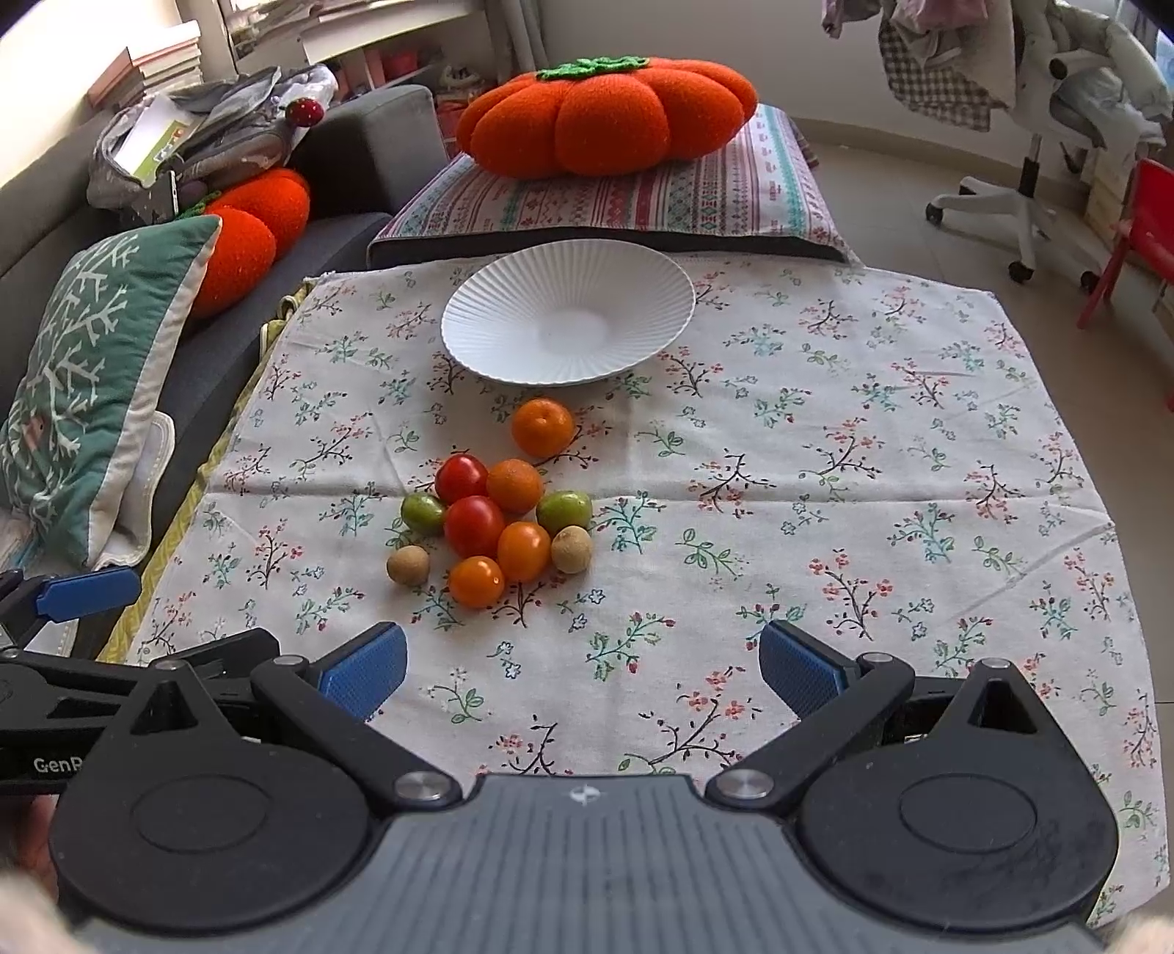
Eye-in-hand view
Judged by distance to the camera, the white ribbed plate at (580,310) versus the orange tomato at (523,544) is farther.
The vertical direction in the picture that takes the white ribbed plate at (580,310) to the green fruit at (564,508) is down.
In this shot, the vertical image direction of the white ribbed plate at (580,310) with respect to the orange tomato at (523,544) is up.
